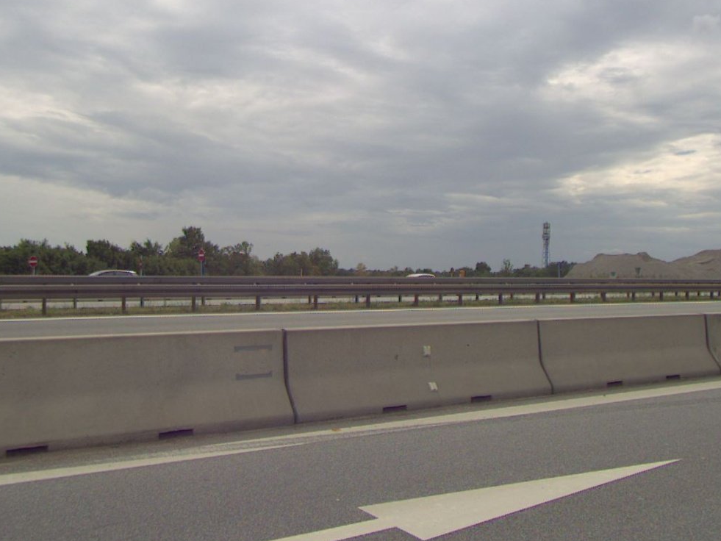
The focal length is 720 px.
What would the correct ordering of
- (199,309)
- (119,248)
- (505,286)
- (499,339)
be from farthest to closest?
(119,248)
(505,286)
(199,309)
(499,339)

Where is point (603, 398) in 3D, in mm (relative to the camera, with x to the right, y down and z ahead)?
(2648, 1352, 8348)

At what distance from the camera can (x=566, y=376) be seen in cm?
894

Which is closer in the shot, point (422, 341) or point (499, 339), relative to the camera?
point (422, 341)

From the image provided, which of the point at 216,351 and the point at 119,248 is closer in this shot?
the point at 216,351

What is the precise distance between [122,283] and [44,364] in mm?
12919

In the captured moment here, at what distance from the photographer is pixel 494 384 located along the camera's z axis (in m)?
8.20

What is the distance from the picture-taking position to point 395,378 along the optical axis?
748cm

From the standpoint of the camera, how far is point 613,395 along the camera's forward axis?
8495 millimetres

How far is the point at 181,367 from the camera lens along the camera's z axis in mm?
6117

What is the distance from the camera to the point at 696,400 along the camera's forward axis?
321 inches

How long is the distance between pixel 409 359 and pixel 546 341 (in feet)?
7.17

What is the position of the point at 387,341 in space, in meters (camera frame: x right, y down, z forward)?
(0.26, 0.70, 7.53)

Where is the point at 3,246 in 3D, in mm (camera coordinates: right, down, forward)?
(-26142, -1657, 50456)

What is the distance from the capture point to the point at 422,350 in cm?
779

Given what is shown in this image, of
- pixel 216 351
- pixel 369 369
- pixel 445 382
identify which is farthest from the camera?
pixel 445 382

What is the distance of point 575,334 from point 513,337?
3.67 feet

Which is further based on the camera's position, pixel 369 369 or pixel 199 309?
pixel 199 309

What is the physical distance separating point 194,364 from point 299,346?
110cm

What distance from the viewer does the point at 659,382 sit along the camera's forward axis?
9.33 meters

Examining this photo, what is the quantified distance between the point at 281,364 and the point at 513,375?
116 inches

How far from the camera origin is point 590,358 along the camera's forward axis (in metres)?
9.39

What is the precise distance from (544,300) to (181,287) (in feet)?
42.2
